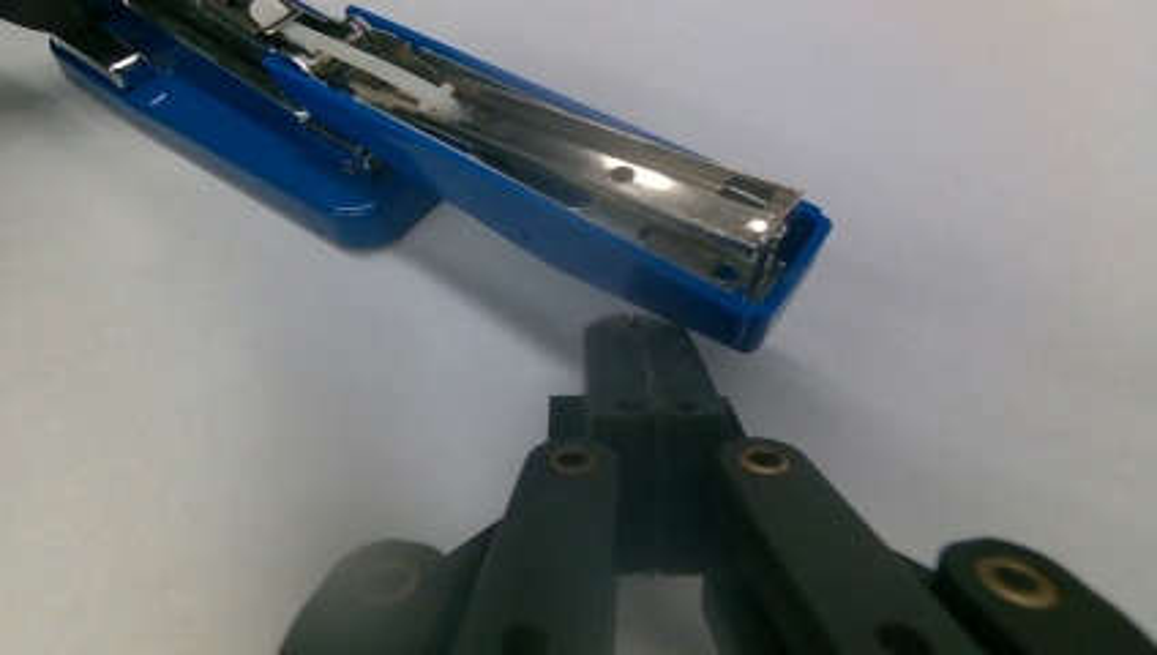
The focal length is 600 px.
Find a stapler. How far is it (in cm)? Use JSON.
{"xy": [517, 192], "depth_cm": 10.0}
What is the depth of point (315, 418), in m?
0.114
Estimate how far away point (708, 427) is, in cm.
7.4
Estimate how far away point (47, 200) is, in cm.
14.6
